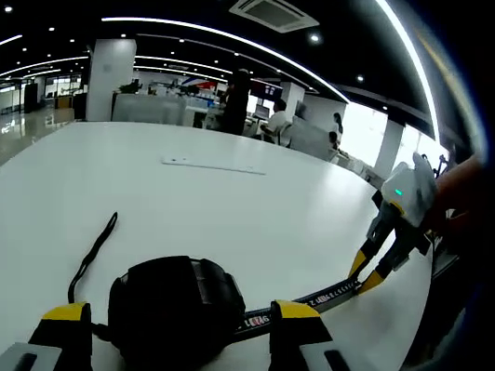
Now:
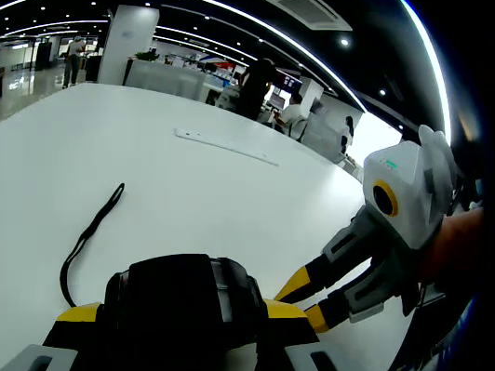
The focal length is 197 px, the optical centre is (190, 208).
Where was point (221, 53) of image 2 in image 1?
[202, 73]
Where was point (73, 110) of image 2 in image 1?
[65, 150]
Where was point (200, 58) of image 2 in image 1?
[182, 82]
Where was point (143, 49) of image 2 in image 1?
[126, 81]
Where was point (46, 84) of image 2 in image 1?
[37, 125]
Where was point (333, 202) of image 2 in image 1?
[332, 197]
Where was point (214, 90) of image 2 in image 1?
[199, 112]
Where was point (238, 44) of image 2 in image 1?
[216, 61]
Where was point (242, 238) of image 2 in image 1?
[235, 247]
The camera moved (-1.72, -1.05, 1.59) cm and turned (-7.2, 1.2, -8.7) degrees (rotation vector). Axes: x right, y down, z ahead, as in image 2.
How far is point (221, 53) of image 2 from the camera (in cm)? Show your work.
In image 1: (202, 73)
Lens distortion: too large to triangulate
Depth by eye ≈ 489.3 cm
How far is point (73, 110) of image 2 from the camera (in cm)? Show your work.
In image 1: (65, 150)
Lens distortion: too large to triangulate
Depth by eye ≈ 39.4 cm
